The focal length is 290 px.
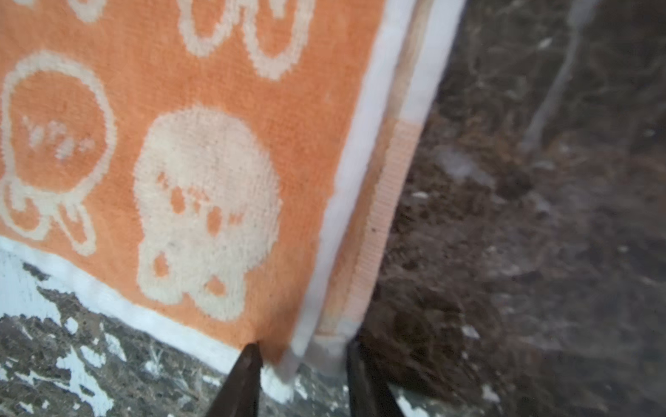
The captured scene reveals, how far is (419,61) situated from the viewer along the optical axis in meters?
0.07

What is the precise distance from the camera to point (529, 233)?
7.9cm

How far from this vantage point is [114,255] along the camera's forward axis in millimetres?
99

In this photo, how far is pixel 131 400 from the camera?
5.23 inches

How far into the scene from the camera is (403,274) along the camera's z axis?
0.290 feet

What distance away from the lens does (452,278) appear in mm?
86

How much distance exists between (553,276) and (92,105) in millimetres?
142

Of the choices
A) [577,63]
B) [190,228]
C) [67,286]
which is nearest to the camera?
[577,63]

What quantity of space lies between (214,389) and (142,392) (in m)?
0.04

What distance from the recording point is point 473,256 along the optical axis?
0.08 metres

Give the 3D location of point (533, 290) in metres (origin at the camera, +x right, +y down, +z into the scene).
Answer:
(0.053, 0.020, 0.083)

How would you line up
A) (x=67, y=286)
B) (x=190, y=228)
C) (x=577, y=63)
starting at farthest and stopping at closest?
(x=67, y=286) → (x=190, y=228) → (x=577, y=63)

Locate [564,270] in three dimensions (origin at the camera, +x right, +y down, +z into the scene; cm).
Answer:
(5.8, 1.5, 8.1)

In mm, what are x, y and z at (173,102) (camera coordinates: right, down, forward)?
(-47, -29, 78)

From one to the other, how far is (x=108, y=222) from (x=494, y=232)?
12.3cm

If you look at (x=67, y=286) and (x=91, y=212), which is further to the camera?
(x=67, y=286)

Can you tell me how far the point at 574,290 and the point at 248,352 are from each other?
0.295 feet

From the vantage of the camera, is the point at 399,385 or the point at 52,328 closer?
the point at 399,385

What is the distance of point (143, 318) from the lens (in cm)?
10.9

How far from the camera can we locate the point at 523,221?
3.10 inches

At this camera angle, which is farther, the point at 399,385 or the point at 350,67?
the point at 399,385

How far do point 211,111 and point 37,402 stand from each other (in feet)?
0.67

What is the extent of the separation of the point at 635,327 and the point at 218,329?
0.389 feet
